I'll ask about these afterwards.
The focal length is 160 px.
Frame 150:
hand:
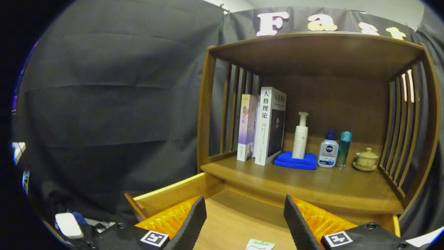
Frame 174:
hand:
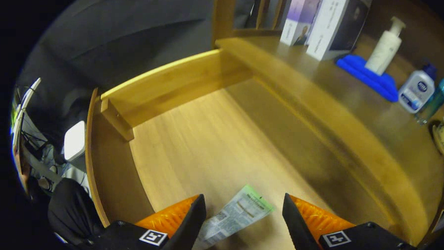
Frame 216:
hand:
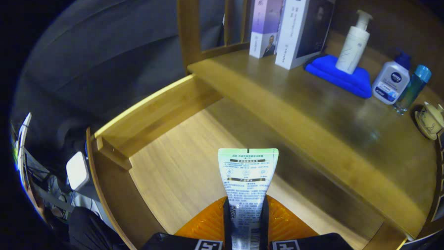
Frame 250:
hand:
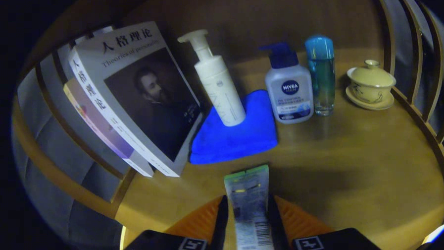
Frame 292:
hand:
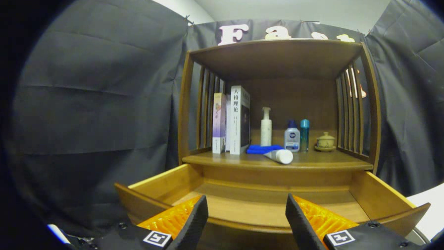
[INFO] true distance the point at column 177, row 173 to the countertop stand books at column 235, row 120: 272 mm.
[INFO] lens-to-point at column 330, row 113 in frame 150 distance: 495 mm.
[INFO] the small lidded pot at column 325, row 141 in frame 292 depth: 512 mm.
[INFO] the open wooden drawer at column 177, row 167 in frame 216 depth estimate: 263 mm.
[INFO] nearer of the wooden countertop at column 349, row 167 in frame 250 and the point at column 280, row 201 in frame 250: The point at column 280, row 201 in frame 250.
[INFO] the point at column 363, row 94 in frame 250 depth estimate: 167 mm.
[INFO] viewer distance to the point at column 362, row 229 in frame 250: 75 mm.
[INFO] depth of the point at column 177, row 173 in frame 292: 406 mm.
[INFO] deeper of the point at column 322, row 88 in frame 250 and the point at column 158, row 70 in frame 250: The point at column 158, row 70 in frame 250.
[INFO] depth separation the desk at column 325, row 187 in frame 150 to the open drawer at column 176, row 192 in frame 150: 66 mm.
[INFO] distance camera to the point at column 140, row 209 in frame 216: 188 mm.
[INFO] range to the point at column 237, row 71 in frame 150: 529 mm.
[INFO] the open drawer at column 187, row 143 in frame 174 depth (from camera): 246 mm.
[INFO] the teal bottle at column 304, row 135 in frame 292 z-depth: 546 mm.
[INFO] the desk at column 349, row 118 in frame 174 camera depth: 136 mm.
